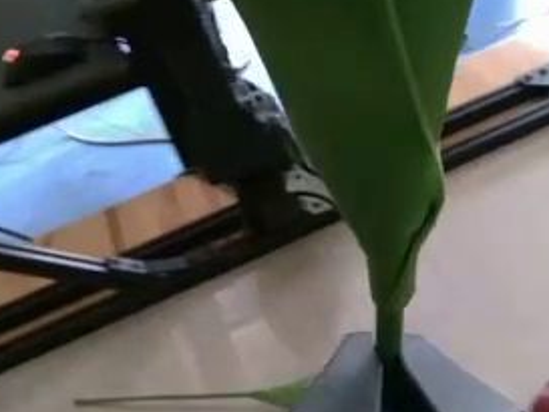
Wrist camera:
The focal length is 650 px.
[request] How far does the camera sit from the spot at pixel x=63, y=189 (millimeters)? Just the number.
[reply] 2378
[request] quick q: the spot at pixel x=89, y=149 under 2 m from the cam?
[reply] no
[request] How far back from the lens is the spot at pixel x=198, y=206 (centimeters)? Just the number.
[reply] 73.9
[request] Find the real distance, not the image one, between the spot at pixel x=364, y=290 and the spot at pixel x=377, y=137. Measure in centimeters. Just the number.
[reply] 52.7
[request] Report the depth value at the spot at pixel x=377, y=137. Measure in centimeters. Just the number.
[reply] 7.8
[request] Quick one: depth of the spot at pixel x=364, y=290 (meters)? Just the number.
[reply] 0.593
